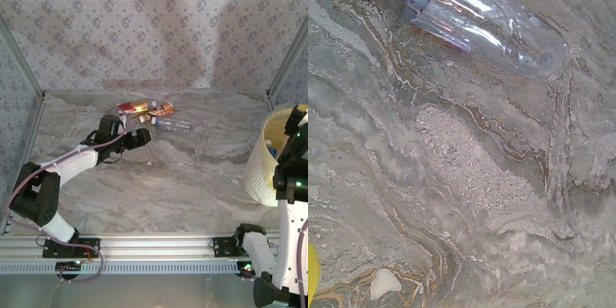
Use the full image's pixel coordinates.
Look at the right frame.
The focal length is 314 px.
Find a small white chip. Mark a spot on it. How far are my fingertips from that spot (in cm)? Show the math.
Where the fingertips would meet: at (470, 260), depth ≈ 9.3 cm
Small white chip: at (384, 282), depth ≈ 20.1 cm
Forward = object depth - fingertip depth = 20.1 - 9.3 = 10.8 cm
Right of the fingertips ≈ -5.4 cm
Down from the fingertips ≈ 5.6 cm
Straight-line distance = sqrt(forward^2 + right^2 + down^2) = sqrt(10.8^2 + (-5.4)^2 + 5.6^2) = 13.3 cm
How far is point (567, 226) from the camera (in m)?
0.34
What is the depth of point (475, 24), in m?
0.24
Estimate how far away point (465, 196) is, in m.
0.26
